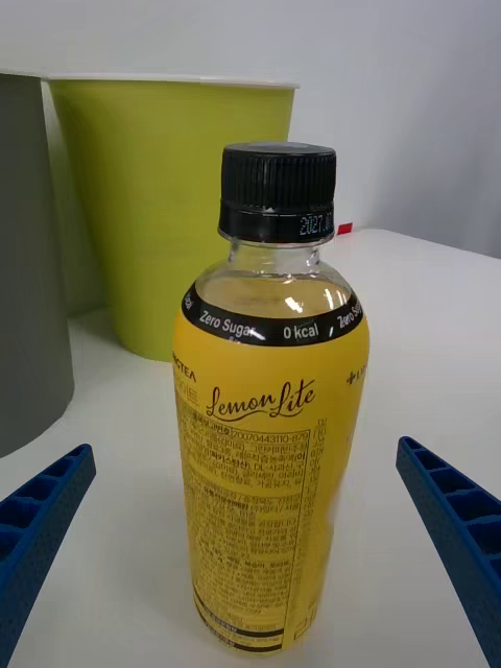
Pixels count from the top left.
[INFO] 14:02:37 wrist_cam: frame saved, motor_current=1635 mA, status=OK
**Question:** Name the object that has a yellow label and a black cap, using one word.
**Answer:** Bottle

**Question:** Estimate the true distance between the spot at (167, 641) and the spot at (123, 336). (in meters)
**Answer:** 0.269 m

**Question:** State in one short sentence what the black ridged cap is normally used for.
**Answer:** It is used to seal the container and keep its contents from spilling.

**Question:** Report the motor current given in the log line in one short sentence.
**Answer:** The motor current is 1635 mA.

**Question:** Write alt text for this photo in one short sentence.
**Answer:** A yellow-labelled Lemon Lite drink stands on a white table between two blue gripper fingers, with green and grey containers behind it.

**Question:** From the camera's point of view, is the PET bottle located at (268, 419) more than 0.08 m away?
**Answer:** yes

